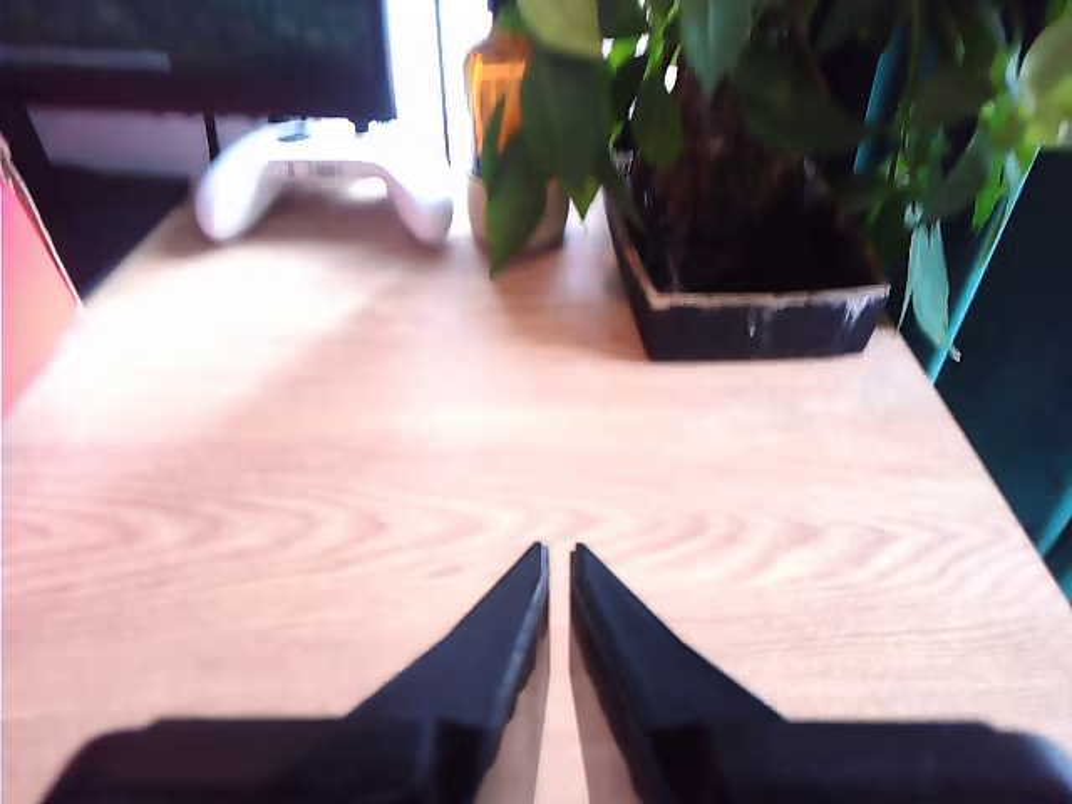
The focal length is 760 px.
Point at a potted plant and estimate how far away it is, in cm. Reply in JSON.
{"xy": [746, 258], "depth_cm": 44.1}
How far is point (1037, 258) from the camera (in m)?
0.509
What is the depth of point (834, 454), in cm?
34.7
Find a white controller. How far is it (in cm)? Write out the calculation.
Position in the image: (319, 151)
Edges: (201, 180), (448, 182)
Apparent span = √((448 - 201)² + (182 - 180)²) = 247 px
Physical span ≈ 15.3 cm
Distance from the camera = focal length × physical span / apparent span = 760 × 15.3 / 247 = 47.1 cm
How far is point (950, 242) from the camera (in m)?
0.472
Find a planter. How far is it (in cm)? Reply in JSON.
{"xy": [809, 322], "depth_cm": 37.7}
